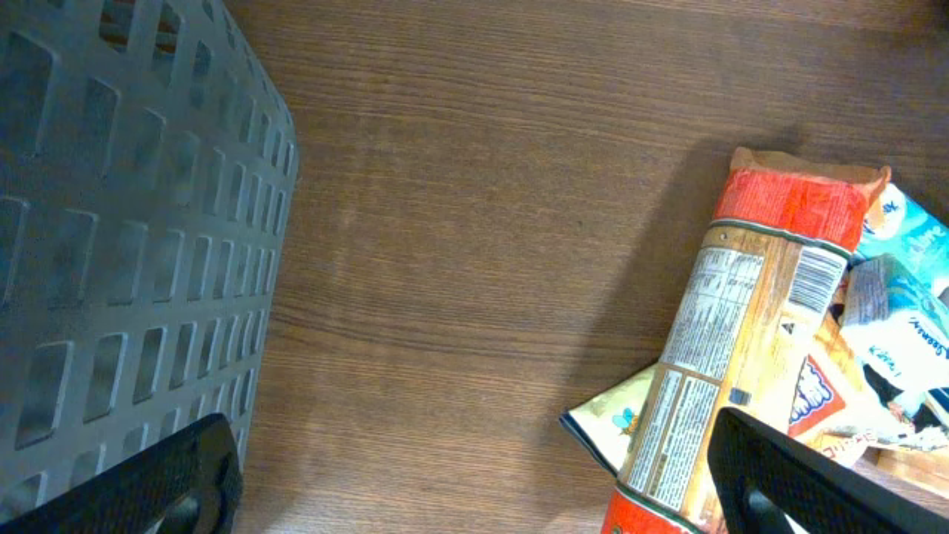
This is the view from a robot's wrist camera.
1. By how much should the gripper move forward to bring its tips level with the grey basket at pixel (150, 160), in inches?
3.7 in
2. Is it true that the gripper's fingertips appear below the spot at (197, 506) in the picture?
No
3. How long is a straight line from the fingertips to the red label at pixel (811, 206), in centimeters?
29.4 cm
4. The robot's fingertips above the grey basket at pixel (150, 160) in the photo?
No
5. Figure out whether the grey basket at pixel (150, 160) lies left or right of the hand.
Left
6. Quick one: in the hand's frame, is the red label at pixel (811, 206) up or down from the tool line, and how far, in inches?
Down: 0.9 in
